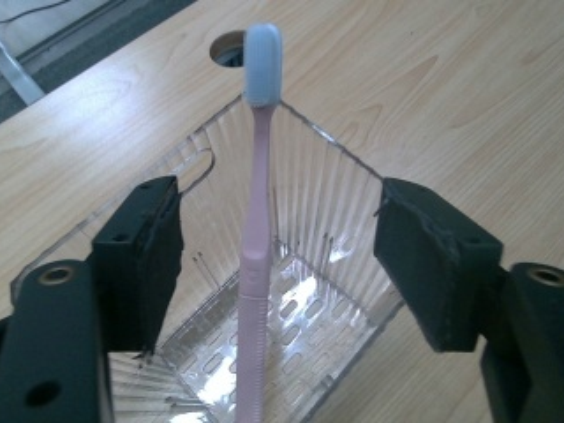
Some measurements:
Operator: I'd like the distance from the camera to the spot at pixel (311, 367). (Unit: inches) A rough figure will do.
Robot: 8 inches
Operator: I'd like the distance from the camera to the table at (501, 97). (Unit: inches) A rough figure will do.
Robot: 11 inches
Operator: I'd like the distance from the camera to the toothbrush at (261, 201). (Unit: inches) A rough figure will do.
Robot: 6 inches
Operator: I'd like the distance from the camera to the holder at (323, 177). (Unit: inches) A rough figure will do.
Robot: 6 inches
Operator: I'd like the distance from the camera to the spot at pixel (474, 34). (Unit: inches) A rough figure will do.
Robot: 13 inches
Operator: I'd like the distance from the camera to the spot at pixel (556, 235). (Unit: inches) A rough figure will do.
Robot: 9 inches
